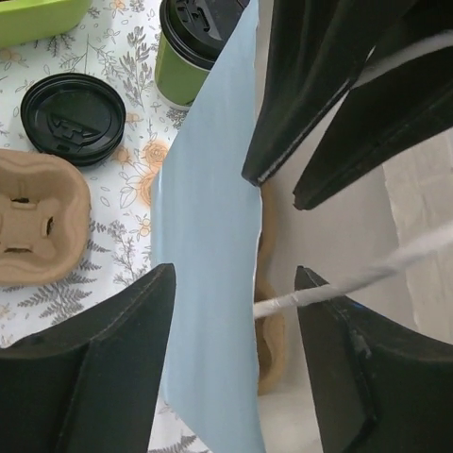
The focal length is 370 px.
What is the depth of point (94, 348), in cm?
7.0
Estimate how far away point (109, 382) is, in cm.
7.7
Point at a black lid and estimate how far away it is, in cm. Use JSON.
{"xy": [72, 112], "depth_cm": 36.0}
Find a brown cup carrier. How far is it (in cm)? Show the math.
Pixel: (17, 207)
Opposite edges: (16, 151), (16, 284)
Apparent span = 284 - 151 = 133 px
True span ≈ 10.6 cm
Depth = focal length × true span / apparent span = 370 × 10.6 / 133 = 29.5 cm
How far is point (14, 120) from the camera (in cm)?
35.9
